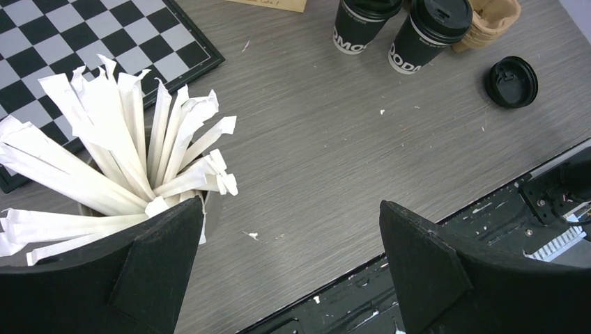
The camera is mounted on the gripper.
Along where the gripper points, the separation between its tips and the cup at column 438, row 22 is 323 mm.
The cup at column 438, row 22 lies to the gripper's right.
